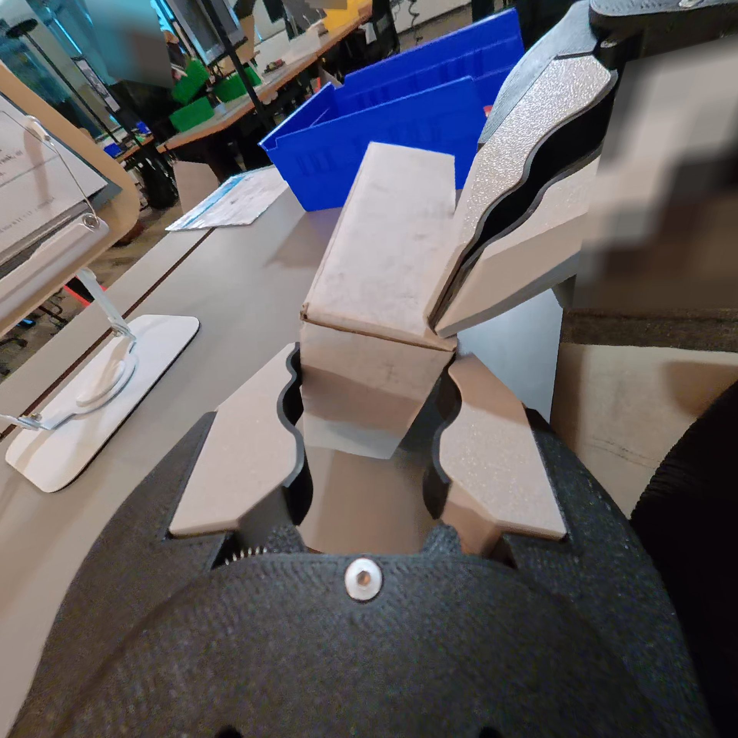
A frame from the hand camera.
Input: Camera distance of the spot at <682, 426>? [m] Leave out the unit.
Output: 0.221
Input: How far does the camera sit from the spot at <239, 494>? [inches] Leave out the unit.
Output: 2.6
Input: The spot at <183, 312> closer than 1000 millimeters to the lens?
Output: yes
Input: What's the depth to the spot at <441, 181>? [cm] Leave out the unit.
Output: 14.9
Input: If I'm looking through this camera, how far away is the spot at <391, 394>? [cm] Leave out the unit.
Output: 12.2
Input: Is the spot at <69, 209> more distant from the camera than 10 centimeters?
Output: yes
